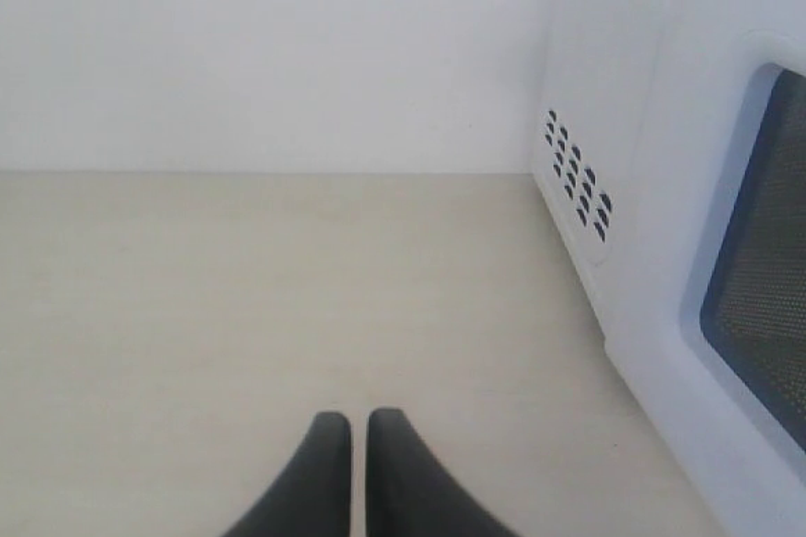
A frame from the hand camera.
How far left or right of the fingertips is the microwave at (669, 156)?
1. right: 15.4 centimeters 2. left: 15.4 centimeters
1

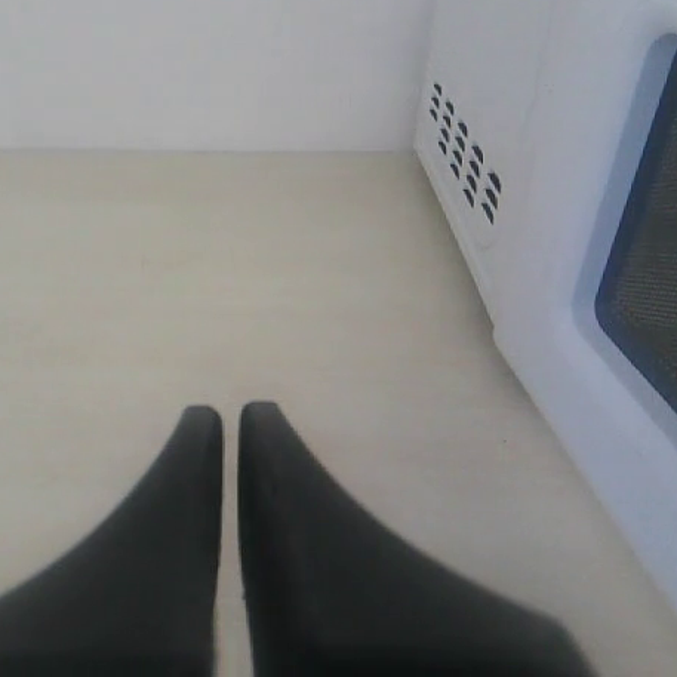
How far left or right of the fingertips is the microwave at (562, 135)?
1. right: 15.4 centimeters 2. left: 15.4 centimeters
1

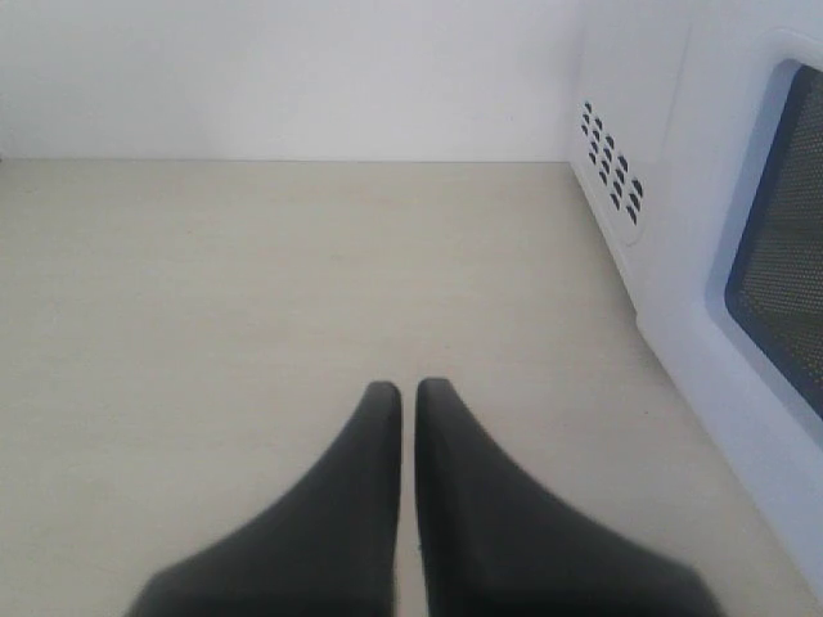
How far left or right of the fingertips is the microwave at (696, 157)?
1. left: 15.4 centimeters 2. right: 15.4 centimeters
2

